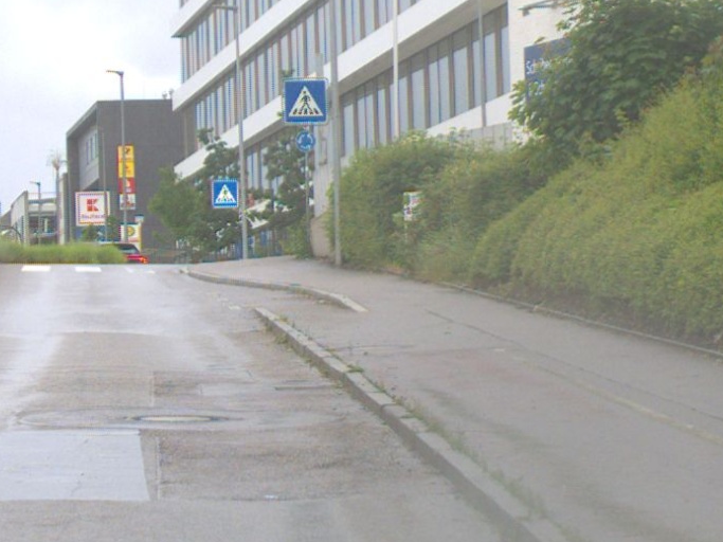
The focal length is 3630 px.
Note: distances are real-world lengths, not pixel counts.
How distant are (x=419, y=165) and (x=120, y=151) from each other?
7468 mm

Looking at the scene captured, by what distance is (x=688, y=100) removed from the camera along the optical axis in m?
36.5

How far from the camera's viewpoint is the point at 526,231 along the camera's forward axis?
148 ft

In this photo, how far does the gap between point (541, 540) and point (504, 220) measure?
111ft

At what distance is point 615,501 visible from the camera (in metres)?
15.1

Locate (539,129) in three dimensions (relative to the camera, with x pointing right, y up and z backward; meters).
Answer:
(2.40, 1.90, -49.23)

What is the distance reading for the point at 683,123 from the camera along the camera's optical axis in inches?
1469

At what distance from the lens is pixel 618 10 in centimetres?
4563

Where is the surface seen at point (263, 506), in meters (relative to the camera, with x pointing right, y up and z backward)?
(-0.46, -1.09, -16.81)

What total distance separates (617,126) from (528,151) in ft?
14.7

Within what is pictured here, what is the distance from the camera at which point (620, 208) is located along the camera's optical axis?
36.3 m

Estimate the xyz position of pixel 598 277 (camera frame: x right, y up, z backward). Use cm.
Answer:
(244, -7, -3746)

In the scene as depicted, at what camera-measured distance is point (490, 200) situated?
170 ft

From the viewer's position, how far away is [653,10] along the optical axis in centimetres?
4530

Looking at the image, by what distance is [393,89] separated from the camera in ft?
210
